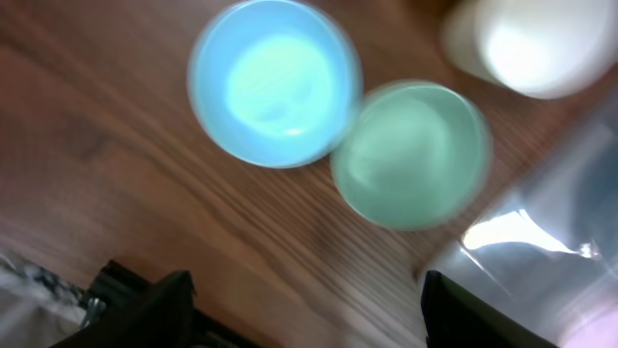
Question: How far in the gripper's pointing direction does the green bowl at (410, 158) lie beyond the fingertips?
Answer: 19.7 cm

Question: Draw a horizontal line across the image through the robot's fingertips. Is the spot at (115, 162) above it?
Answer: Yes

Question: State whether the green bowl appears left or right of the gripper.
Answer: Right

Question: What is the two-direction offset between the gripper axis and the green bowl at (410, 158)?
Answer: 9.2 cm to the right and 4.1 cm down

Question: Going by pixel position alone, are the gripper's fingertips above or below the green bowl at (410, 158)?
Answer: Below

